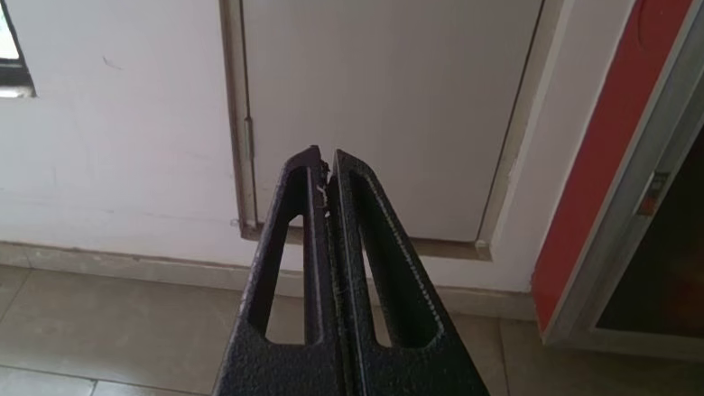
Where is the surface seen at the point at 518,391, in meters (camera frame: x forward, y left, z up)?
(1.287, -0.342, -0.404)

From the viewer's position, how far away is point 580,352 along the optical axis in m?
1.360

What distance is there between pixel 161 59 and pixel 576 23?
69.9 centimetres

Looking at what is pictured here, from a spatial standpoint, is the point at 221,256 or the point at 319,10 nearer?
the point at 319,10

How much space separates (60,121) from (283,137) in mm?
457

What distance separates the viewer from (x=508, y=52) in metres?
1.045

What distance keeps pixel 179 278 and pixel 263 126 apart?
478 mm

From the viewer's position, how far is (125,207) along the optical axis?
1272 mm

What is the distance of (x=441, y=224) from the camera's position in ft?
4.279

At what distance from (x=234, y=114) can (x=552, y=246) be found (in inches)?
26.61

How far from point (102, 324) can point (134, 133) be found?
0.479 m

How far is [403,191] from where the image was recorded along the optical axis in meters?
1.251

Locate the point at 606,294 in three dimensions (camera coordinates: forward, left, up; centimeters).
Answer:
(109.7, -44.0, -16.9)

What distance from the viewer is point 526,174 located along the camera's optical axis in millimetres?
1168

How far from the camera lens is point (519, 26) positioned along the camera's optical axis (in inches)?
39.93

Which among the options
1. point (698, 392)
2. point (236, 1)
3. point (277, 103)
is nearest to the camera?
point (236, 1)

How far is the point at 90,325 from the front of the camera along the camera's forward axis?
4.263 feet

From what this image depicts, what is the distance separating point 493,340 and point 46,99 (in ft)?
3.563

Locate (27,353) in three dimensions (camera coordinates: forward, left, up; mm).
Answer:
(1229, 725, -348)

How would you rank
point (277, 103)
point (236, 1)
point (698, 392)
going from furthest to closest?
point (698, 392)
point (277, 103)
point (236, 1)

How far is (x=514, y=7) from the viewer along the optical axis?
0.994 m

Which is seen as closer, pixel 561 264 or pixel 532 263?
pixel 561 264

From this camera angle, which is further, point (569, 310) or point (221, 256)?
point (221, 256)
